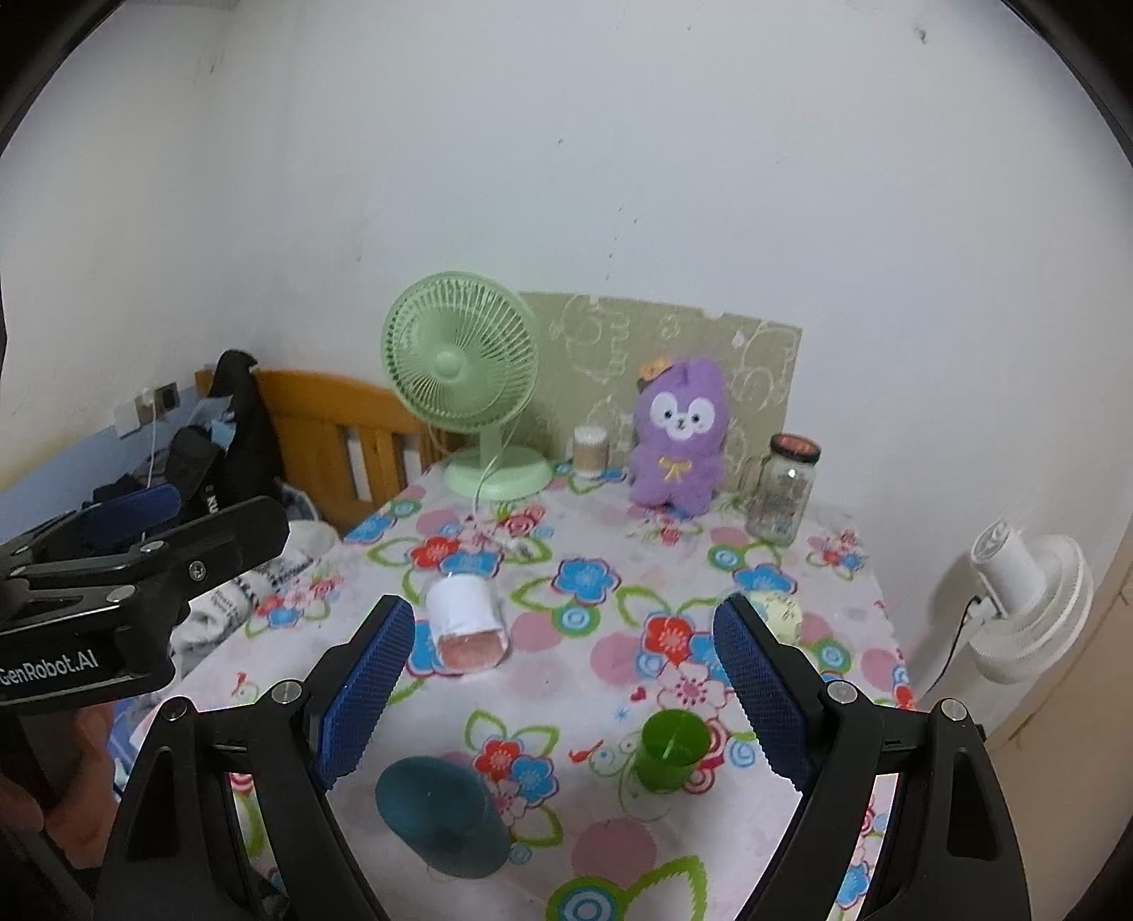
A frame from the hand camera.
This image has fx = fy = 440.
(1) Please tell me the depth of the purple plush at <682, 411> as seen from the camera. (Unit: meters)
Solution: 0.590 meters
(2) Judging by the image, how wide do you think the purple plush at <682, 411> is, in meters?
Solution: 0.127 meters
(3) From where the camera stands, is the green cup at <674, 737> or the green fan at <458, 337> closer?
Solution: the green cup
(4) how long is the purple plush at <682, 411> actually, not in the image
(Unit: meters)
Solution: 0.214 meters
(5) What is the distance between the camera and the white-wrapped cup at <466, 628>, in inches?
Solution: 13.4 inches
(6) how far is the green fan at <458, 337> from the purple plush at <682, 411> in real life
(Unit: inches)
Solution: 12.5 inches
